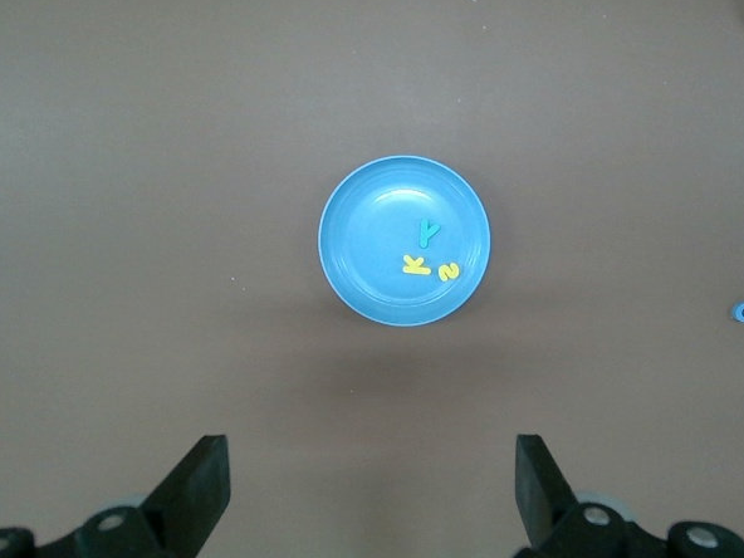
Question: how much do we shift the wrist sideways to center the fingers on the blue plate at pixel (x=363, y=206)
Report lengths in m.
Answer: 0.038 m left

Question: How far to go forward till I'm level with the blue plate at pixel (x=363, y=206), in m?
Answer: 0.414 m

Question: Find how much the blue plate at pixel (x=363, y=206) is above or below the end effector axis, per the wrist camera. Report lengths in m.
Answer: 0.091 m up

